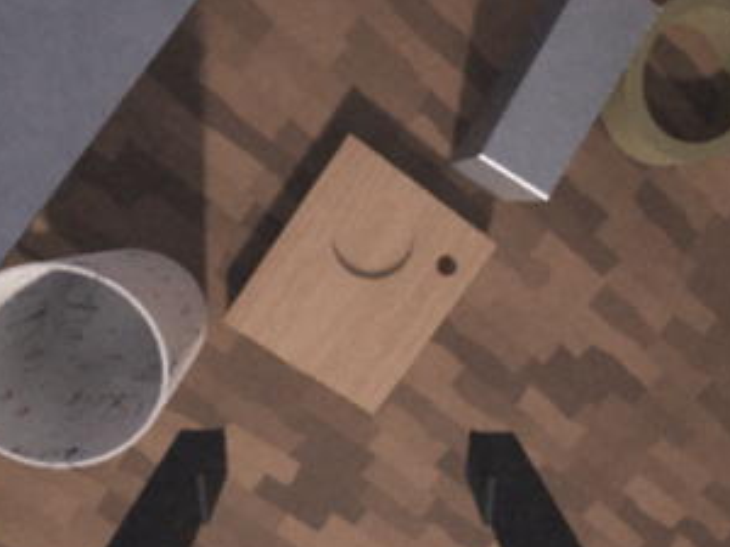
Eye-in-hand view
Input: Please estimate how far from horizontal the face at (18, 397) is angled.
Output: 89 degrees
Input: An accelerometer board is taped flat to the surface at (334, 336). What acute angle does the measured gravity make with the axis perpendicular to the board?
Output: 0 degrees
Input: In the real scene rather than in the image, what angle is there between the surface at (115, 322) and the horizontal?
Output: 0 degrees
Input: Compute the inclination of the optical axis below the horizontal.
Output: 79 degrees
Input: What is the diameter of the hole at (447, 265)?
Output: 1.3 centimetres
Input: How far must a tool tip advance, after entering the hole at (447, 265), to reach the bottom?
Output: 1.2 centimetres
